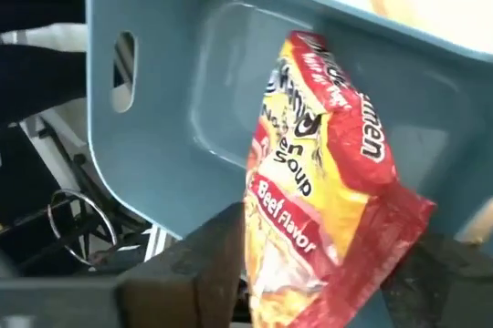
Give the lateral move that would center the gripper on the teal bin @ x=473, y=106. (in millimeters) No need to be exact. Return JSON. Positive means right.
=> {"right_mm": 93}
Current distance from fingertips to the orange-yellow packet @ x=337, y=221 (millimeters)? No need to be exact. Return JSON.
=> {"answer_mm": 32}
Along the gripper frame's vertical axis, how far is the teal bin @ x=473, y=106 from where the gripper points (millimeters)? No need to be exact. Return JSON. Positive means down.
=> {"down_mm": -30}
would 46 mm of forward travel leave the gripper short of the teal bin @ x=473, y=106
Return JSON.
=> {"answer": true}
